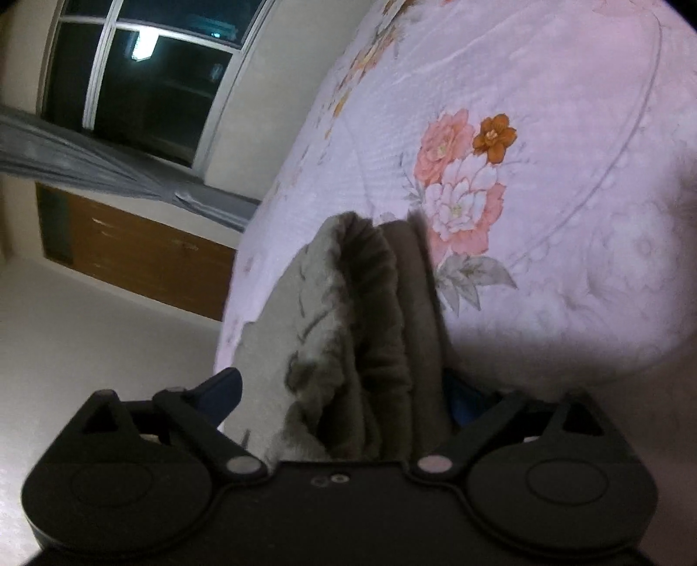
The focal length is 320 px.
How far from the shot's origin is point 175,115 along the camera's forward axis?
143.0cm

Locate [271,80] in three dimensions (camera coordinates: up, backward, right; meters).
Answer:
(1.048, -1.286, -0.345)

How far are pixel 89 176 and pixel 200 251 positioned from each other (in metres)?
0.947

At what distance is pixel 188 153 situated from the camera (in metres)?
1.614

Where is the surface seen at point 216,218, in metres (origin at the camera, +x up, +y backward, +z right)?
(0.444, -1.694, -0.708)

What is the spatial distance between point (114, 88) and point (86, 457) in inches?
83.35

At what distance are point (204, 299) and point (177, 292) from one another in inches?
9.38

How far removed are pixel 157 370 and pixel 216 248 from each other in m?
1.087

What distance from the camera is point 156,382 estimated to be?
2132mm

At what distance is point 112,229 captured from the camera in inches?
72.91

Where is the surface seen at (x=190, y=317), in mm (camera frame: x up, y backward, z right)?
(-175, -2563, -1301)

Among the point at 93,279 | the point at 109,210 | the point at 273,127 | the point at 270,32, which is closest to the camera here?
the point at 270,32

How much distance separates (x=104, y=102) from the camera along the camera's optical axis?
1.263 m

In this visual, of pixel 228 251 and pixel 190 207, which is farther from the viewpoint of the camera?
pixel 228 251

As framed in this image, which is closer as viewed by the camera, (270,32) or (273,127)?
(270,32)

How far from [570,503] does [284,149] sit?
176.0cm

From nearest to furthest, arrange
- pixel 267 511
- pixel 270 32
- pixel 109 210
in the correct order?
pixel 267 511 < pixel 270 32 < pixel 109 210

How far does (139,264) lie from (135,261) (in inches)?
1.51

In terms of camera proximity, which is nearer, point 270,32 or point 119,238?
point 270,32

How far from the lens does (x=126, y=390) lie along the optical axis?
1.963 meters

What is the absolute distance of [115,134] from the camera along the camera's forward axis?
143.5cm

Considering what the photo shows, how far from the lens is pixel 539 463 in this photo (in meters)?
0.050

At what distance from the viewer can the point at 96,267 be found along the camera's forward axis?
2.106m
